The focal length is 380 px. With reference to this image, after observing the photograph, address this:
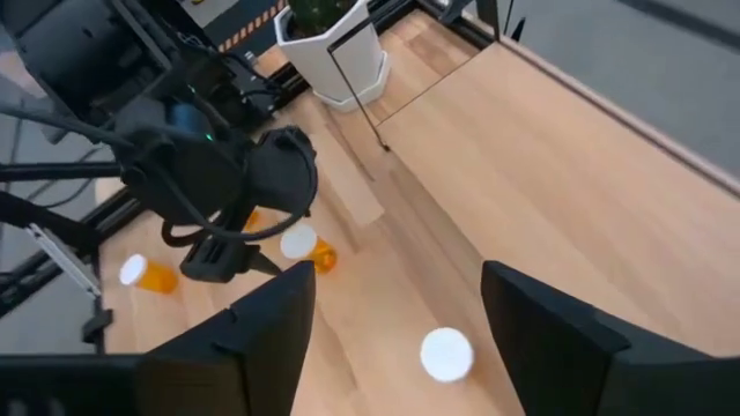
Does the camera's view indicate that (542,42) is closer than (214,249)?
No

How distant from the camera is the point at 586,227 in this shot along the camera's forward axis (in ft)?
1.144

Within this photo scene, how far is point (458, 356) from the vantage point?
1.040ft

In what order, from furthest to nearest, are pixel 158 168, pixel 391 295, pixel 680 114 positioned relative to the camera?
pixel 680 114 > pixel 391 295 > pixel 158 168

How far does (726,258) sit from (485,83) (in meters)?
0.295

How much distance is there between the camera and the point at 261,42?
2.339 meters

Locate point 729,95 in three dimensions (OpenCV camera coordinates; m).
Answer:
(1.183, -0.375, 1.221)

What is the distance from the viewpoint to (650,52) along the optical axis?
139.3cm

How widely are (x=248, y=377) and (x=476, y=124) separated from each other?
1.422 feet

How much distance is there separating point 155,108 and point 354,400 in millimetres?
336

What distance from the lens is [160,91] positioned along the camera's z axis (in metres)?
0.247

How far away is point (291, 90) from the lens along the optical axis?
2.177 ft

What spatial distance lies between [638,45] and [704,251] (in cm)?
150.7

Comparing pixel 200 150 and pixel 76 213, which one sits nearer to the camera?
pixel 200 150

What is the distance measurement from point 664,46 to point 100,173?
1805 mm

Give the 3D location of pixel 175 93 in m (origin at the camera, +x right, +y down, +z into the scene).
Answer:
(-0.130, -0.080, 0.256)

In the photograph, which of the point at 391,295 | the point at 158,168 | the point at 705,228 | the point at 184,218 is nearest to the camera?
the point at 158,168

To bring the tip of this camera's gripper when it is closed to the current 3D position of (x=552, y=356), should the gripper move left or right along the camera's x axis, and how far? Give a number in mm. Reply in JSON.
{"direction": "right", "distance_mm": 26}

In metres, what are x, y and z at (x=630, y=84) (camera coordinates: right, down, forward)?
(0.966, -0.458, 1.364)

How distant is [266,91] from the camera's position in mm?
654

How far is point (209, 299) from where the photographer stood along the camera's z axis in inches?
21.04

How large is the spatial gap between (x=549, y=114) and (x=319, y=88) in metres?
0.331

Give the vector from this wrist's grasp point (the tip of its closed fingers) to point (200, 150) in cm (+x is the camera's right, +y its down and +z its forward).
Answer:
(-11.1, -5.5, 11.9)

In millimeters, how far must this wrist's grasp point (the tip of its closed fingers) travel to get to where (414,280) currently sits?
335

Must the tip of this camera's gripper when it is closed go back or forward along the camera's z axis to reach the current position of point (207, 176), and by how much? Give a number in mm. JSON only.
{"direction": "forward", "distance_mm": 129}

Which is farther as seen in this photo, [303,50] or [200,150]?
[303,50]

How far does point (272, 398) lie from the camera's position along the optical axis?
0.073 meters
